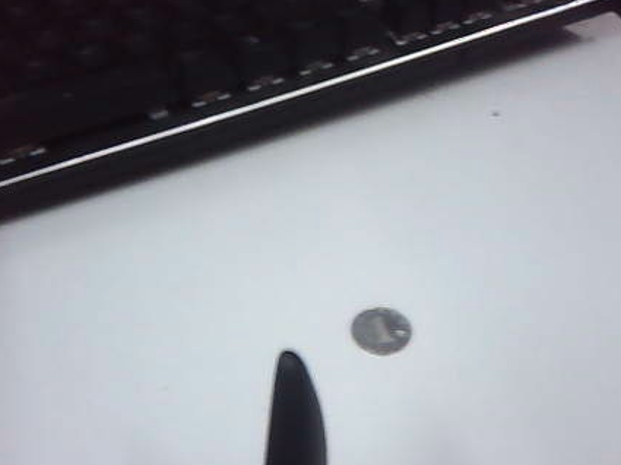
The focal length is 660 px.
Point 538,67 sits 13.1 inches from the camera.
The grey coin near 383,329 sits 8.1 inches from the camera.
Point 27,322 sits 8.1 inches from the camera.
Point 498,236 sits 9.5 inches from the camera.
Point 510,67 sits 13.1 inches from the camera.
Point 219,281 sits 8.7 inches from the camera.
